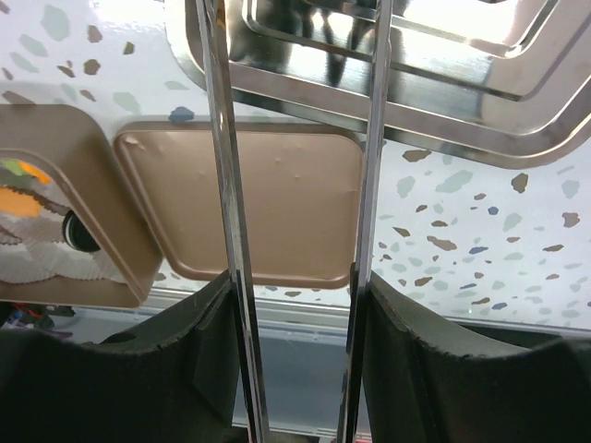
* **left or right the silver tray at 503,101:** right
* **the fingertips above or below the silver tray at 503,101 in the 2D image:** below
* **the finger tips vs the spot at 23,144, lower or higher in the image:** lower
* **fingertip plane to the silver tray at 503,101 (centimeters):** 11.9
